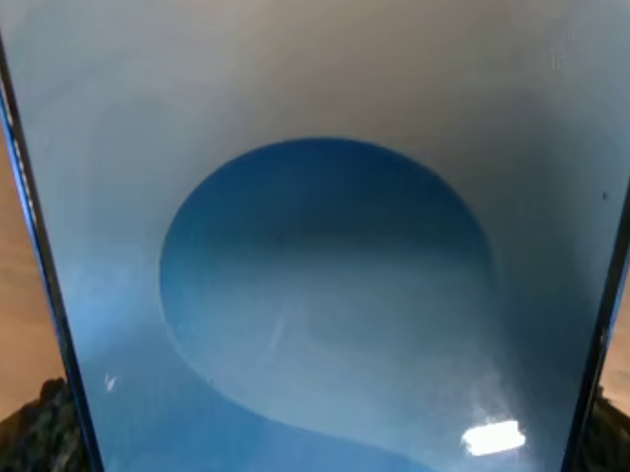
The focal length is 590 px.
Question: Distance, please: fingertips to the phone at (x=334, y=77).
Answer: About 2.2 inches

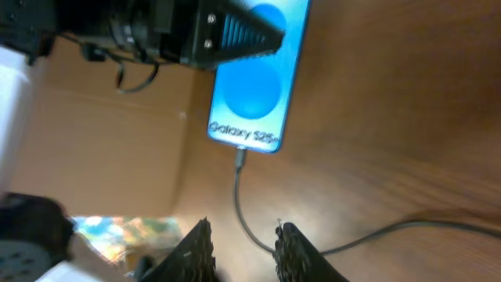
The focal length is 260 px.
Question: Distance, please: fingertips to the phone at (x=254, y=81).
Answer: About 6.7 inches

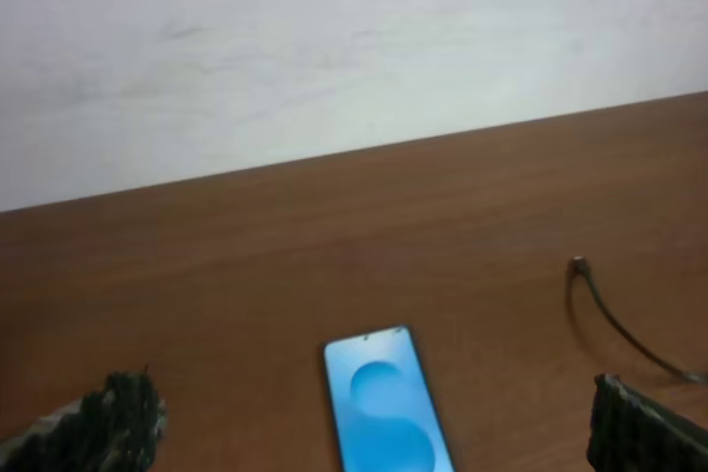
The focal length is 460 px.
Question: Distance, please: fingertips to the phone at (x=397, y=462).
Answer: About 10.1 inches

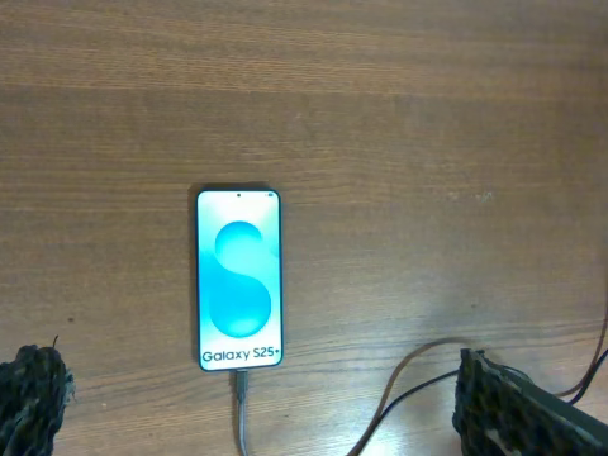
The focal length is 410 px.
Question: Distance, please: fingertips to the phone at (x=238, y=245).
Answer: About 10.6 inches

